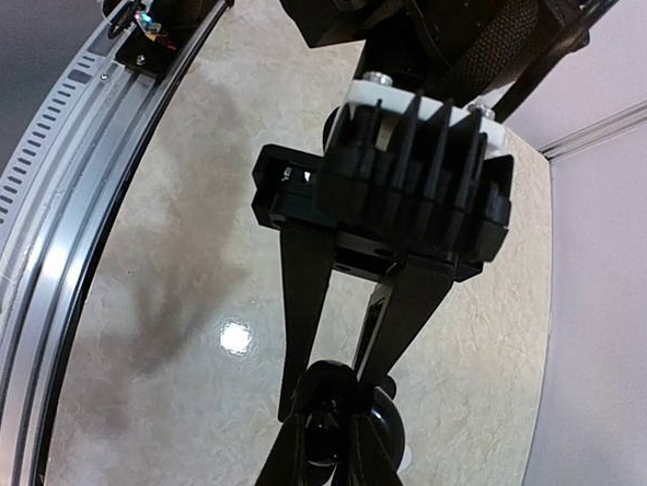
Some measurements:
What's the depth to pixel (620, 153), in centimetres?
Maybe 56.8 cm.

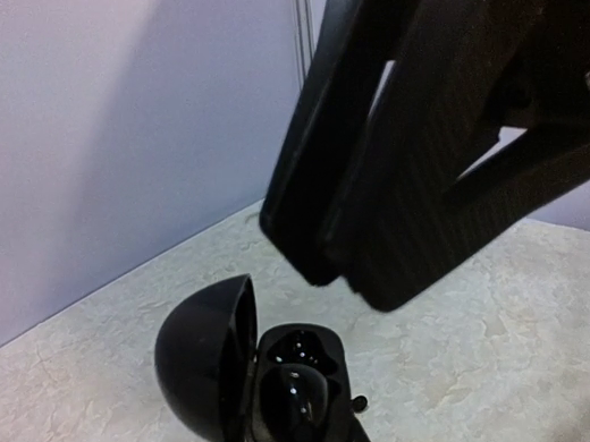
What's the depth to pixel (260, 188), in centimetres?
Maybe 82.8 cm.

